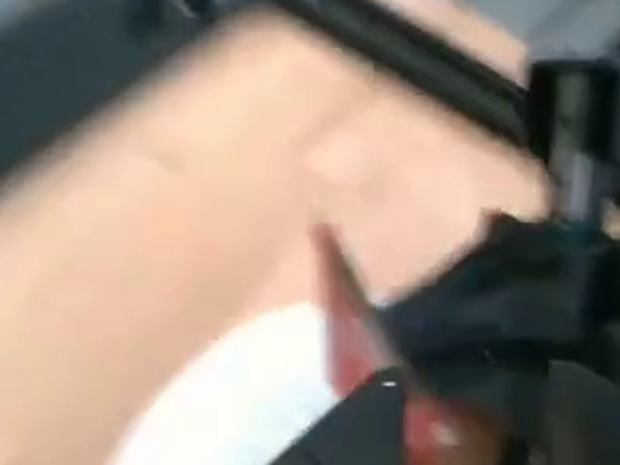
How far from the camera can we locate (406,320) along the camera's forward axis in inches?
7.77

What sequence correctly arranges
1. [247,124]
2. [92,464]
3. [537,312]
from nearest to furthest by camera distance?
[537,312], [92,464], [247,124]

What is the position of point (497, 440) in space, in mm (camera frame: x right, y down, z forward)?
(78, 86, 254)

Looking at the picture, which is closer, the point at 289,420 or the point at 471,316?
the point at 471,316

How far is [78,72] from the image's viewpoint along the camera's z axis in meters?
0.46

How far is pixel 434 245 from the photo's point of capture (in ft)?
1.50

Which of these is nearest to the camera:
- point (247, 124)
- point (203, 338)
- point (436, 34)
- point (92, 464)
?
point (92, 464)

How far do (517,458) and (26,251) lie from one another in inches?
11.23

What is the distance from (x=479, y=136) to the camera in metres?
0.54

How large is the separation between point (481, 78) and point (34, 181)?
0.37 m

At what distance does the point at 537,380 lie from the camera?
0.19m

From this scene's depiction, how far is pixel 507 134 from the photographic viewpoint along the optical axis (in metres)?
0.55

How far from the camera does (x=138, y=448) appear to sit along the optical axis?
1.078 feet

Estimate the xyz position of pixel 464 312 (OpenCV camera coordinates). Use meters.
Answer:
(0.048, 0.025, 0.195)

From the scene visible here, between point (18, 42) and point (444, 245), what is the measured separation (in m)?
0.32

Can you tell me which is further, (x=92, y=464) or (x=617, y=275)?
(x=92, y=464)

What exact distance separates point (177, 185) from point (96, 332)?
0.379ft

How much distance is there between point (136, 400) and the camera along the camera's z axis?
34.3cm

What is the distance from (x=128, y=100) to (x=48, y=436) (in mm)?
239

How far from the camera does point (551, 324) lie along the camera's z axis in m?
0.19

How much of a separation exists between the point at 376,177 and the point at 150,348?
21.0 centimetres

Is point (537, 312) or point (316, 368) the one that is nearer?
point (537, 312)

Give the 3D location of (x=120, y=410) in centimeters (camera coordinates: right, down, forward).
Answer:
(-9.4, 9.0, 33.8)
